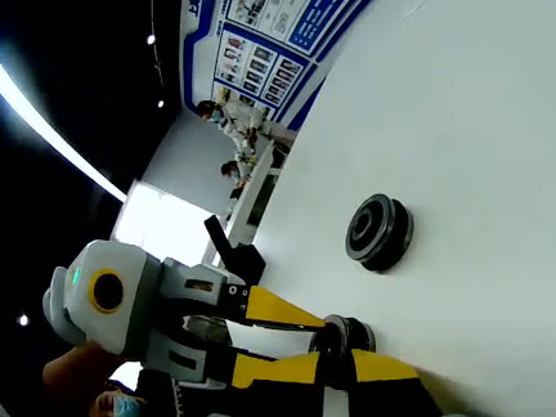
Between point column 548, row 267 and point column 452, row 9, the lens is nearest to point column 548, row 267.
The distance between the lens and point column 228, row 98 is 365.8 centimeters.
Of point column 467, row 70 and point column 527, row 39, the shallower in depth is point column 527, row 39.
Point column 194, row 66 is at a depth of 319.9 centimeters.
